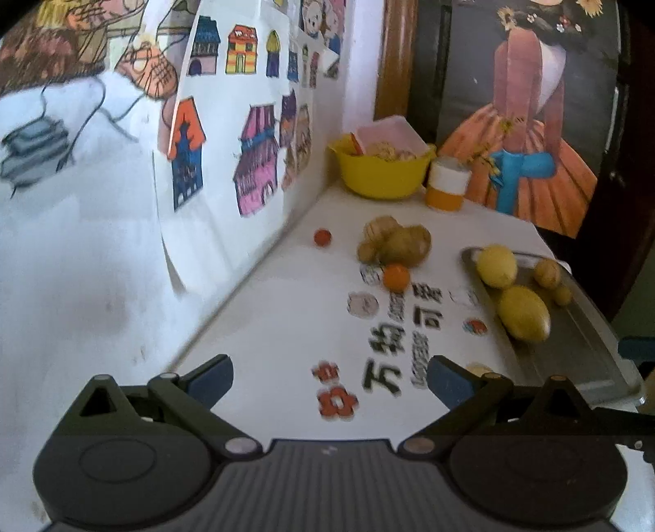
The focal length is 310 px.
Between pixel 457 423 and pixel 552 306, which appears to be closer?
pixel 457 423

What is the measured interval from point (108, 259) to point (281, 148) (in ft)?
0.743

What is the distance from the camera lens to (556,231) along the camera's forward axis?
825 millimetres

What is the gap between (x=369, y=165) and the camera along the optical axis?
50.2 centimetres

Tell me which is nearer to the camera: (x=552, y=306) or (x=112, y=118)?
(x=112, y=118)

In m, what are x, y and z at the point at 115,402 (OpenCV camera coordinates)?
(-0.062, 0.034, 0.067)

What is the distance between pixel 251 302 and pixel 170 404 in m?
0.233

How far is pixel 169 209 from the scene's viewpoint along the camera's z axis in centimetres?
18.7

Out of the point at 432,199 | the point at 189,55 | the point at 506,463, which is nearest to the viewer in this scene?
the point at 506,463

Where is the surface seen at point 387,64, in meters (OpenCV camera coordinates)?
(0.127, -0.484, 0.533)

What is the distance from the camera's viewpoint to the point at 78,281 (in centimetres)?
12.3

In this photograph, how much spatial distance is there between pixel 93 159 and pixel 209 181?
0.114 metres

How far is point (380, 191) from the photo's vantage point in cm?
54.6

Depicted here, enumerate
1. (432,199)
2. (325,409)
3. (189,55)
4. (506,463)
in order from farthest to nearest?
(432,199) → (325,409) → (189,55) → (506,463)

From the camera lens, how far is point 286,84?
27.2 cm

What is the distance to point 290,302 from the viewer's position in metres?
0.310

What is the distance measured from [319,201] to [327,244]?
16.1cm

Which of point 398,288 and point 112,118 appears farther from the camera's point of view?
point 398,288

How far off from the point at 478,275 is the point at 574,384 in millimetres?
191

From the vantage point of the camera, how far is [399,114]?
1.963 ft

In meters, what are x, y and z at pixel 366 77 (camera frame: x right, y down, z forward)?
(0.083, -0.467, 0.572)

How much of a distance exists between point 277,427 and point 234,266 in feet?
0.488

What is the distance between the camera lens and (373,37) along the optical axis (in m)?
0.510
